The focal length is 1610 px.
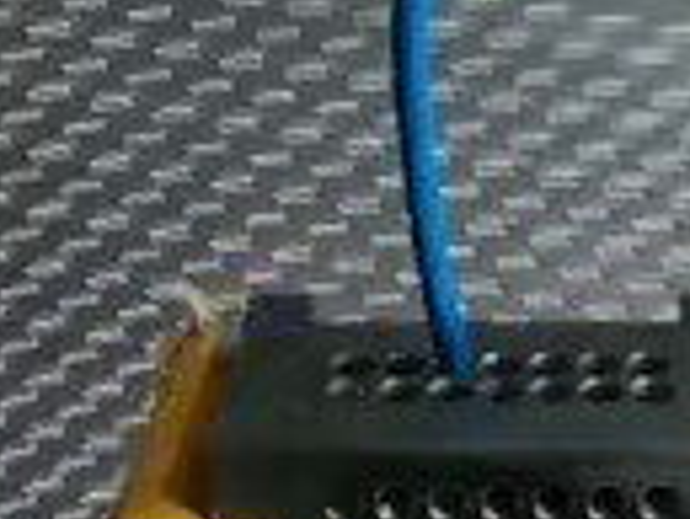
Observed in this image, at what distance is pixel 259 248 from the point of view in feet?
1.690

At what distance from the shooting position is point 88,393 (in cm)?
54.7

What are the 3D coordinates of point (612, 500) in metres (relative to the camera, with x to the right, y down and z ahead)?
(0.019, 0.017, 0.116)

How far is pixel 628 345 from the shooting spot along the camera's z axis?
127 millimetres

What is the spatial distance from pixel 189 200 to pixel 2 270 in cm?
7.0

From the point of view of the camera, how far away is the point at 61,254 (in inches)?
20.91

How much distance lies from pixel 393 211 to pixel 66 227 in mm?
107

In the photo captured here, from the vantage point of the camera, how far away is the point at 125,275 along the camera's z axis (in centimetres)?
52.9

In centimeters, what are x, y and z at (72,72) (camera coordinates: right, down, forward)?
(-8.5, -5.8, 50.7)

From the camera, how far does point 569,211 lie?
0.488 m

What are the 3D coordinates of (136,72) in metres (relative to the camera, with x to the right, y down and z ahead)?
(-0.064, -0.058, 0.502)

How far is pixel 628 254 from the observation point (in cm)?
48.9

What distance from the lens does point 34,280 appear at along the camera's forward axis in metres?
0.536

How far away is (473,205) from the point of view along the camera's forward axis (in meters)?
0.495
